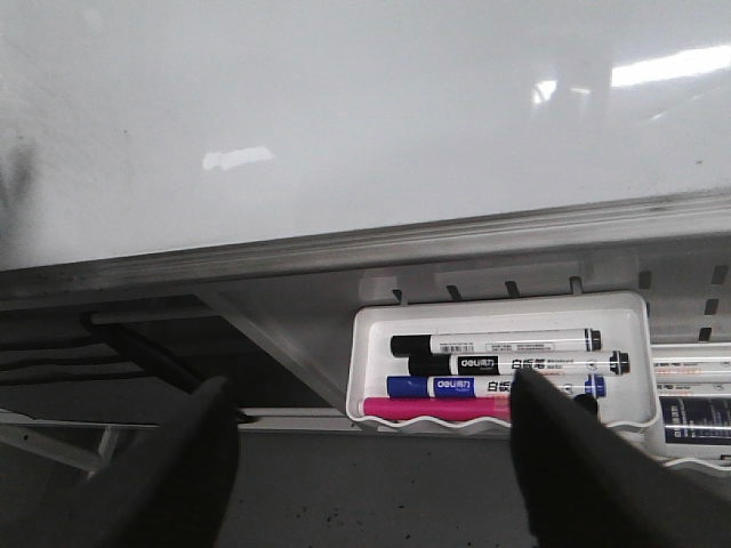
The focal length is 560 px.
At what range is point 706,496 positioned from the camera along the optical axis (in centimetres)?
6.9

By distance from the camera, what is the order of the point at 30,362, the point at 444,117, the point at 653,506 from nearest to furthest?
the point at 653,506 → the point at 444,117 → the point at 30,362

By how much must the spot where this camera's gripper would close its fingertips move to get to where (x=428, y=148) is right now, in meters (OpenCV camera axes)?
(0.026, -0.083, 0.135)

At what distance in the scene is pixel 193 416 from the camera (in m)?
0.093

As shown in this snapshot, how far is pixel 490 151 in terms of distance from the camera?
0.244 m

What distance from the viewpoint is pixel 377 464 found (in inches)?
43.67

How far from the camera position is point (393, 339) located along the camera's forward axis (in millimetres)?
417

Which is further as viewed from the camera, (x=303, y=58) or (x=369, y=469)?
(x=369, y=469)

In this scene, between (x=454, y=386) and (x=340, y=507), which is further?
(x=340, y=507)

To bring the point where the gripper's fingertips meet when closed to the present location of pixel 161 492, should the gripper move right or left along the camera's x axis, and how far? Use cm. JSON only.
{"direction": "left", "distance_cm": 2.9}

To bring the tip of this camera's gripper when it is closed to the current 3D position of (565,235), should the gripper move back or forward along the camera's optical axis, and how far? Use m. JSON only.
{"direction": "forward", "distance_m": 0.124}

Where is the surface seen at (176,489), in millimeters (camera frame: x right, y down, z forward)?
(-28, 33, 81)

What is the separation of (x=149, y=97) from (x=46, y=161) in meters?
0.086

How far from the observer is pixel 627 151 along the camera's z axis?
22.7 cm

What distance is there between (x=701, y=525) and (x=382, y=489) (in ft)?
3.598

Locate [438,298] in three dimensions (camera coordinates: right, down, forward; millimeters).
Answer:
(50, 27, 408)

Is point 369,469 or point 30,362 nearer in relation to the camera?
point 30,362

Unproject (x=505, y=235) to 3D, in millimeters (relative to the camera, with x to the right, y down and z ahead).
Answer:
(61, -12, 250)

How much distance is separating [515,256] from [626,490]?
188 mm

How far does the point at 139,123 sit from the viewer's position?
29.8 cm

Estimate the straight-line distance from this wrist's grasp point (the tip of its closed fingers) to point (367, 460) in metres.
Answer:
1.068

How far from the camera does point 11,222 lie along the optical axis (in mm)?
353

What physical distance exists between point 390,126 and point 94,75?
0.164 m

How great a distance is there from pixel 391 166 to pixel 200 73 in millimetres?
106

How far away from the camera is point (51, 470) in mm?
1227

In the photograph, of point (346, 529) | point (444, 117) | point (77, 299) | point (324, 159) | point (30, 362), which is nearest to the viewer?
point (444, 117)

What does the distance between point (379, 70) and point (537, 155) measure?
0.078m
